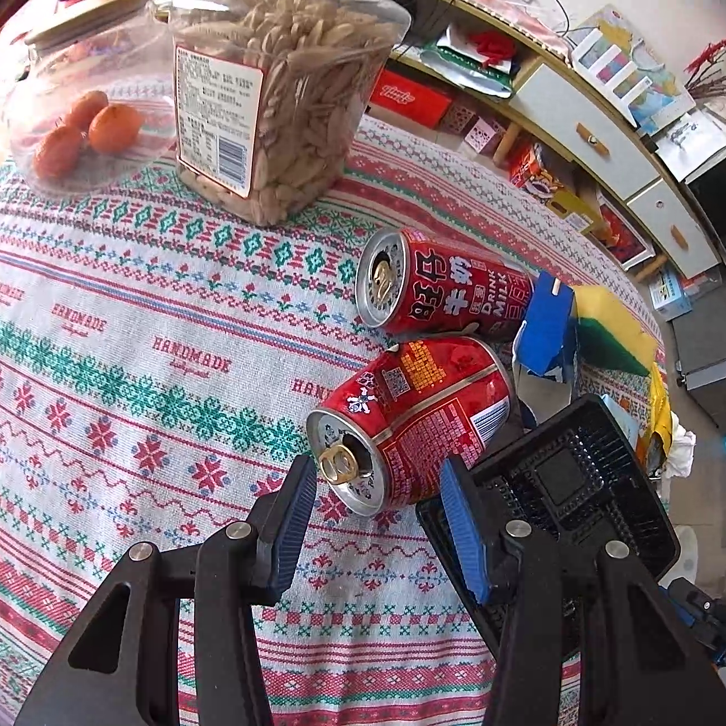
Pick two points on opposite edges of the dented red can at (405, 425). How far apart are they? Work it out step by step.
True size ≈ 9.2 cm
Edge pixels: (329, 484), (496, 357)
Size in the image = √((496 - 329)² + (484 - 357)²) = 210 px
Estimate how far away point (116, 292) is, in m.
0.13
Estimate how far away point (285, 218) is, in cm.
17.3
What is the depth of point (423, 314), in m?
0.15
